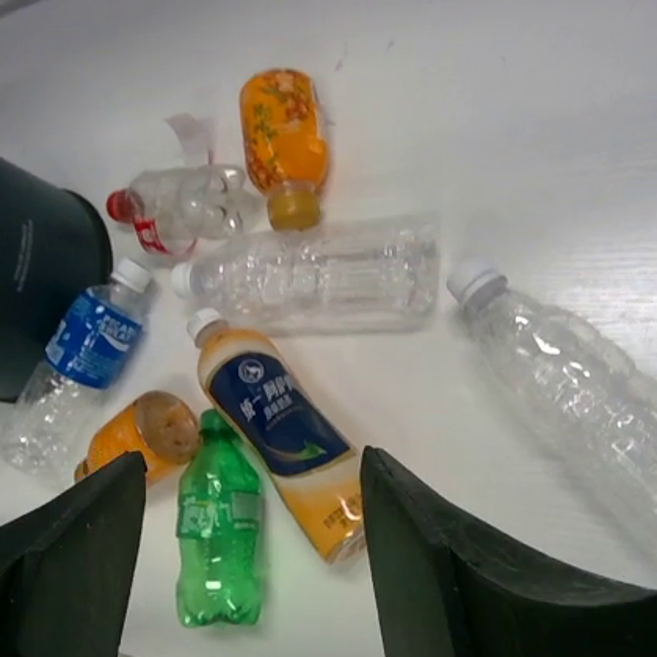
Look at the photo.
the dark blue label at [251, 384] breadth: 4.9 cm.
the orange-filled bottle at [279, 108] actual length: 12.2 cm.
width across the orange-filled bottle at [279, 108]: 6.1 cm.
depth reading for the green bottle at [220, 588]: 42.8 cm.
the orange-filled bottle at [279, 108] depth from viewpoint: 46.6 cm.
